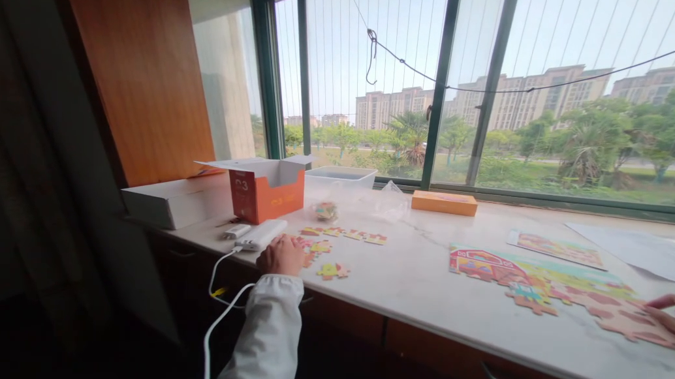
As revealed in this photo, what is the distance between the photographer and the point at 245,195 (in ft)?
2.15

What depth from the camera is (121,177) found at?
768 mm

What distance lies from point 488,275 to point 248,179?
0.66 metres

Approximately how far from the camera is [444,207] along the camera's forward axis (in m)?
0.75

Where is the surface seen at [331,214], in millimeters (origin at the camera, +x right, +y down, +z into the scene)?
(-16, 107, 691)

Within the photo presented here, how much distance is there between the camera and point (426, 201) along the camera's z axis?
2.515ft

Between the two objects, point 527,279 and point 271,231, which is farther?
point 271,231

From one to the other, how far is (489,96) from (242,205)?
43.30 inches

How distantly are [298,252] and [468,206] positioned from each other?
64.4 centimetres

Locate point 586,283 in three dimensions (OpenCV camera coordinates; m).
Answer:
(0.498, 0.250, 0.395)

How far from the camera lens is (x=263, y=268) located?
1.374ft

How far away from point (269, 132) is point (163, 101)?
0.57 m

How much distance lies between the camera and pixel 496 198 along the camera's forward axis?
0.88 m

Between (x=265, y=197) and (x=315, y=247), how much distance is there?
260 mm

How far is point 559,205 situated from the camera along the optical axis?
0.80 meters

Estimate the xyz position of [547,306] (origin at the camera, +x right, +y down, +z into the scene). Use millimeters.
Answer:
(357, 263, 345)

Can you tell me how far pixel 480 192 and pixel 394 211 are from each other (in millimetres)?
481

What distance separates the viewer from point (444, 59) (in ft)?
2.37

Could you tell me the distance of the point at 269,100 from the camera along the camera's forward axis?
3.833 ft
